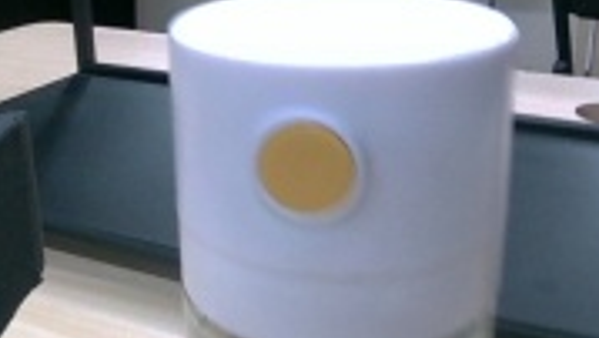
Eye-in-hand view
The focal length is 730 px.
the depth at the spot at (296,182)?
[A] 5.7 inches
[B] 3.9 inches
B
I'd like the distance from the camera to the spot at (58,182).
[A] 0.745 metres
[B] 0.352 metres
B
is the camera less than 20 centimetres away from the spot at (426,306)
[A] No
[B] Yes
B
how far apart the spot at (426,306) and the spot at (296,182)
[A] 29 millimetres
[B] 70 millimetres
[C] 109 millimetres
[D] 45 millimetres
A
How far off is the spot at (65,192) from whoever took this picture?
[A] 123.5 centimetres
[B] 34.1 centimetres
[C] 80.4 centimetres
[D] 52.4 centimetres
B
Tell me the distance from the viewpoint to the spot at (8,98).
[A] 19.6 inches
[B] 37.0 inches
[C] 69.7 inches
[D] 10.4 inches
A
